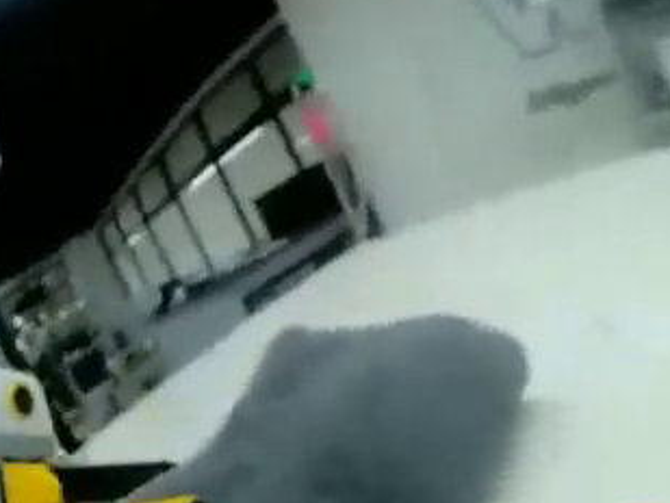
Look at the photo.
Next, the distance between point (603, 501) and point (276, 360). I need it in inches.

roughly 7.6 inches

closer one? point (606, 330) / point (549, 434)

point (549, 434)

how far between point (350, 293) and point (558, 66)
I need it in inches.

roughly 80.4 inches

